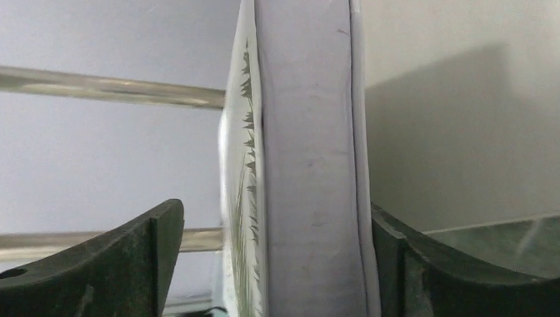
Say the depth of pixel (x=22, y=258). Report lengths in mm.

308

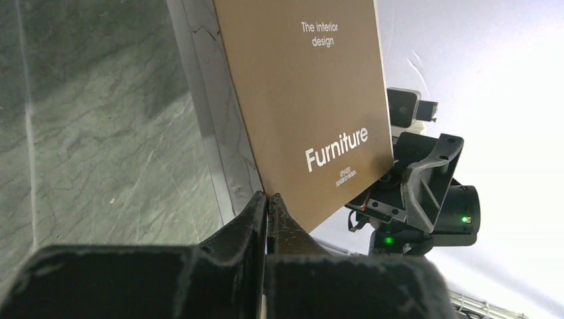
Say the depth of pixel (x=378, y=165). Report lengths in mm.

233

